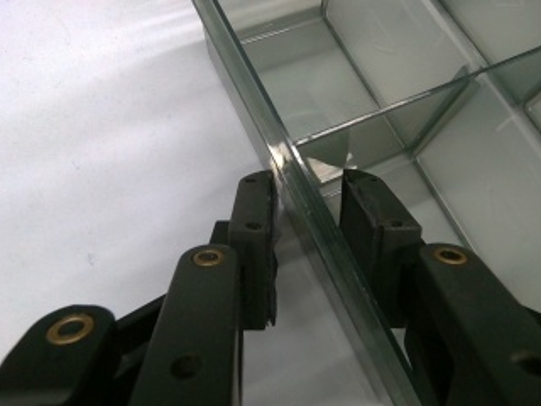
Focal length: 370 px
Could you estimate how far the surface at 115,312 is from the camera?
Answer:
Approximately 10.3 cm.
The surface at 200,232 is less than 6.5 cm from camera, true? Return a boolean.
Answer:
false
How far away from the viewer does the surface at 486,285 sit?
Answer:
Close to 5.9 cm.
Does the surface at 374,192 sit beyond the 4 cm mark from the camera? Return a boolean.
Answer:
true
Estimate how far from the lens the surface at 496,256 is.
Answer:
About 10.3 cm.
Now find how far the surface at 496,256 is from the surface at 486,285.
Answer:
Around 5.4 cm, point to point.
